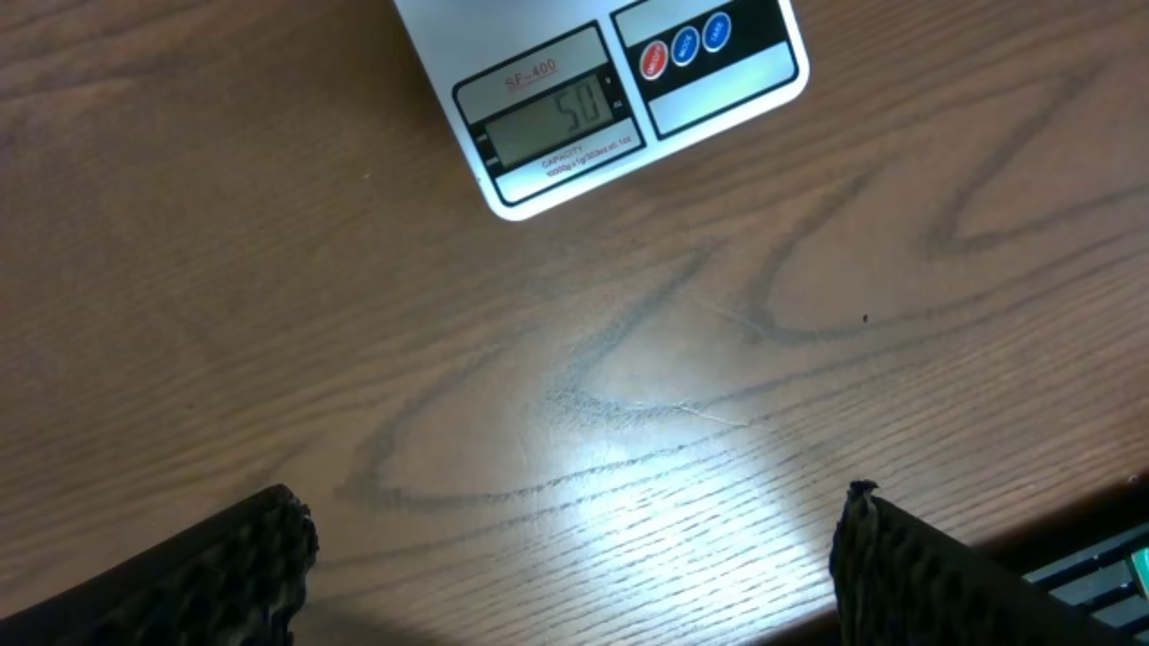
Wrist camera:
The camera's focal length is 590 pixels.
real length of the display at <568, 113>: 2 inches.
